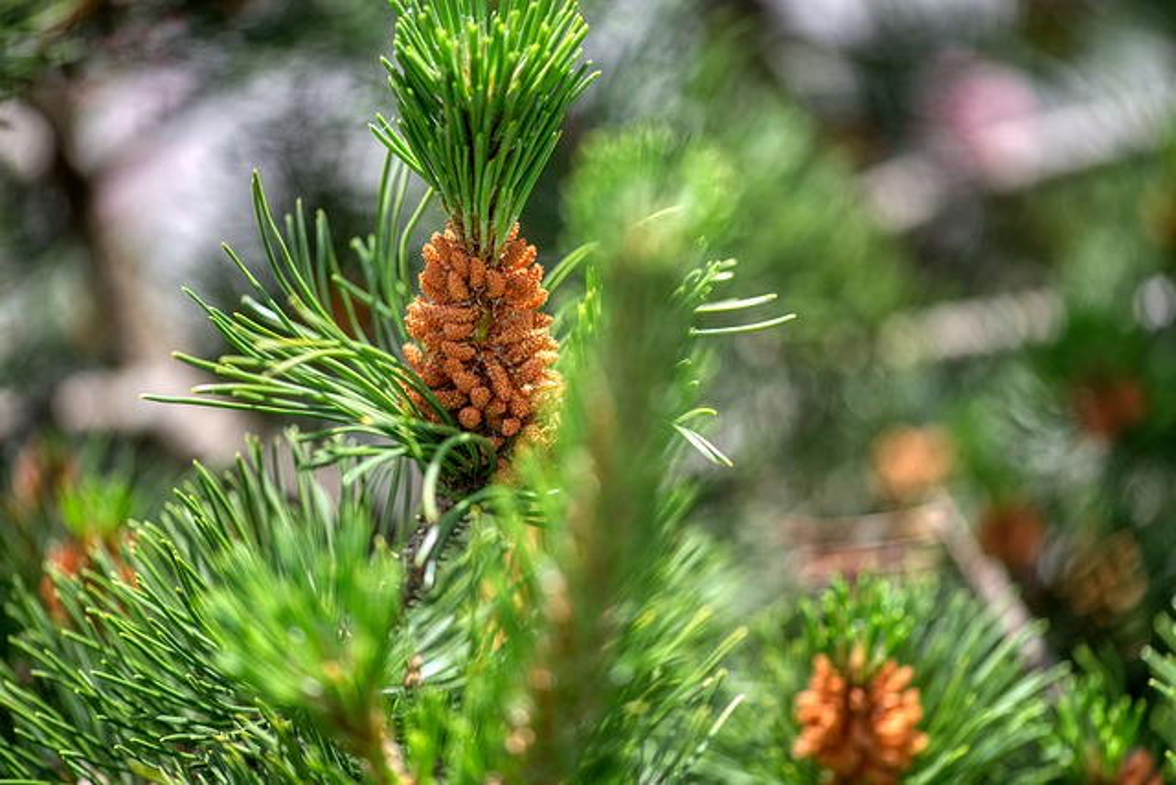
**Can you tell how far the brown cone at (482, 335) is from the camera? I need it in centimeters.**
31 centimeters

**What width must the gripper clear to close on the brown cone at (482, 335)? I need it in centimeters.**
3 centimeters

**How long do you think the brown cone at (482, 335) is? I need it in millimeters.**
40 millimeters

